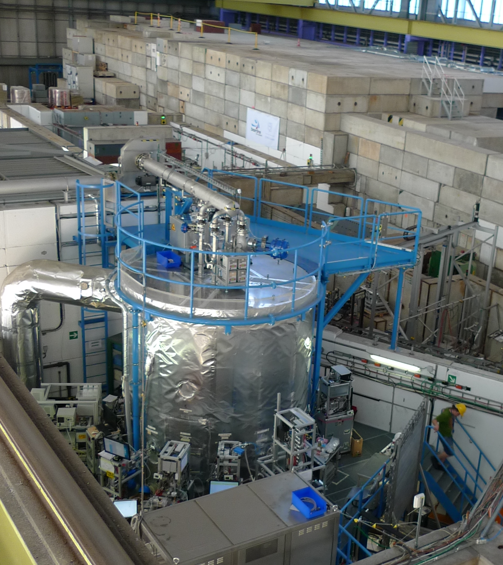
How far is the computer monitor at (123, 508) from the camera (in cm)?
940.6
